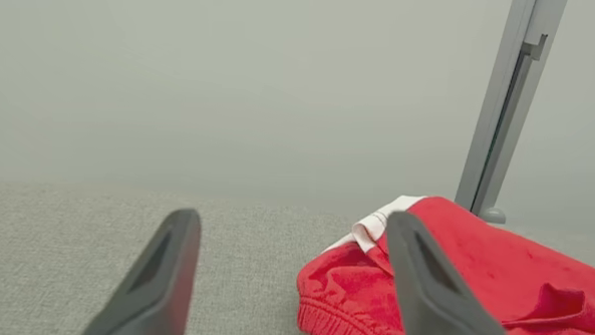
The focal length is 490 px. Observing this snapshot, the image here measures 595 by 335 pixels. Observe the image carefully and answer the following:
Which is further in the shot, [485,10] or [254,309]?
[485,10]

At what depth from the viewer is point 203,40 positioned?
0.66 metres

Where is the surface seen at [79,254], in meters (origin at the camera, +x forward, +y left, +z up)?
(0.336, 0.150, -0.060)

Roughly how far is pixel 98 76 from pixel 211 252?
438 millimetres

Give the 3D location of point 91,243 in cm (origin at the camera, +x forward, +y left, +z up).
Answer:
(35.0, 14.7, -5.5)

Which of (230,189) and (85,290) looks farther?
(230,189)

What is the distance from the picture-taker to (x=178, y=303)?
0.08m

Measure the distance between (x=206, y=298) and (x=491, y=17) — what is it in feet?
1.75

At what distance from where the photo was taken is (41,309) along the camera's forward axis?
0.28 m

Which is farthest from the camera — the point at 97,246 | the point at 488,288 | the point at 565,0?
the point at 565,0

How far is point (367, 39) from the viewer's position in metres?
0.65

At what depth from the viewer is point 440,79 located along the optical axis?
67.1cm

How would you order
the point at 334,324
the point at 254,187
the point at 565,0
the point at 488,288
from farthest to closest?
the point at 254,187, the point at 565,0, the point at 488,288, the point at 334,324

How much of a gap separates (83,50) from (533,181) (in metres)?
0.67

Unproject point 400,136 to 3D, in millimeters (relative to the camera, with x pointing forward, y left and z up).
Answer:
(707, -149, 43)

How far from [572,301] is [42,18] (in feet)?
2.25

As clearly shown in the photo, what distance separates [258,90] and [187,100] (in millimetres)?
102

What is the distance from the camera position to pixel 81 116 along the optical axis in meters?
0.71

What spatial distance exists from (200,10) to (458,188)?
17.54 inches

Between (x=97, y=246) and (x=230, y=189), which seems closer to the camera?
(x=97, y=246)

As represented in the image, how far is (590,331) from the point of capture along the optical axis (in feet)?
0.78

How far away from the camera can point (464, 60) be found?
2.167 ft

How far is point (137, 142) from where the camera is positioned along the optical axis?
0.72 meters
